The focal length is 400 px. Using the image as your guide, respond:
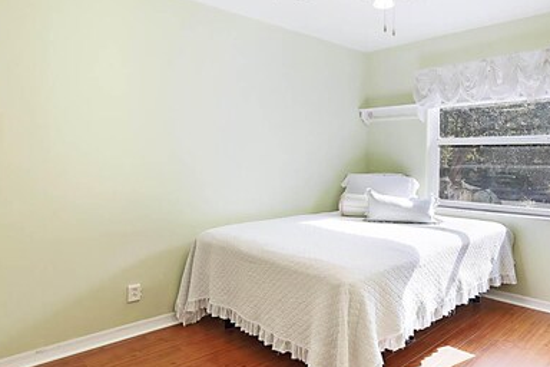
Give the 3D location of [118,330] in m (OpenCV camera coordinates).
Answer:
(-1.00, 0.95, 2.84)

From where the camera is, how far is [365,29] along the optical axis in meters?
3.46

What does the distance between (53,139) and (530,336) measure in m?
3.30

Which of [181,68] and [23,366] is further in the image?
[181,68]

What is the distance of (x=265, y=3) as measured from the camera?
9.77 ft

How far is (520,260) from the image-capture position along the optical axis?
306 centimetres

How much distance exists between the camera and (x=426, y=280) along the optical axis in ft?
7.44

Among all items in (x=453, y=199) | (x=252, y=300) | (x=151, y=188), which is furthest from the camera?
(x=453, y=199)

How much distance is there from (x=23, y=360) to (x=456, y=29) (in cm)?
392

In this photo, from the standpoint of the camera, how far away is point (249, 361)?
2.45 m

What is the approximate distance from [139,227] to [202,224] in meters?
0.46

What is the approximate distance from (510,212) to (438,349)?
4.69 feet

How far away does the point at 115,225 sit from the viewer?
9.18ft

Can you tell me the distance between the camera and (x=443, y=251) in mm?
2397

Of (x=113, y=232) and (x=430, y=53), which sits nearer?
(x=113, y=232)

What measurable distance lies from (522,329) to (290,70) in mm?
2772

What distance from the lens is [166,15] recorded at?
2.90m

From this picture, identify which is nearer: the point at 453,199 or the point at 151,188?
the point at 151,188

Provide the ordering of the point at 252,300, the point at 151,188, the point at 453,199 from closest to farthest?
the point at 252,300, the point at 151,188, the point at 453,199

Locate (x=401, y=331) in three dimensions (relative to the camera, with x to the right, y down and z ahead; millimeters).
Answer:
(675, 773, 2063)

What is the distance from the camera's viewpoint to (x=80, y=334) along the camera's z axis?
271cm

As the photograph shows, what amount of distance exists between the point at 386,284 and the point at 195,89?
1980 mm

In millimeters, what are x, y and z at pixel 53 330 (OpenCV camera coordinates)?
(-1280, 860, 2621)
